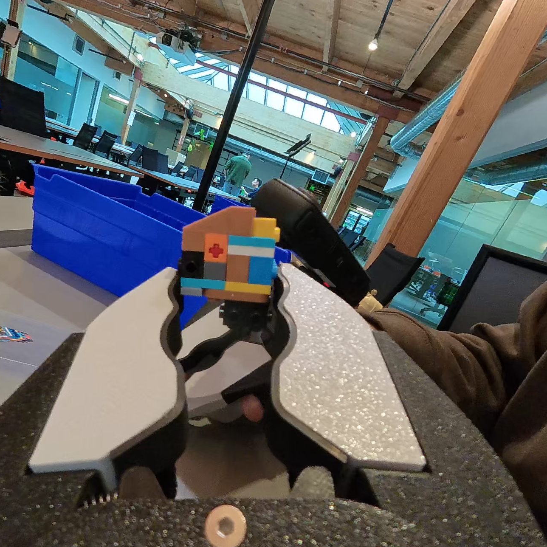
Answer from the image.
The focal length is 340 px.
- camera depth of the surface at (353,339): 9.3 cm.
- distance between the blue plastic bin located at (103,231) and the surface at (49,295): 8.9 cm.
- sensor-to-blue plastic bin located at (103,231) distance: 35.6 cm.
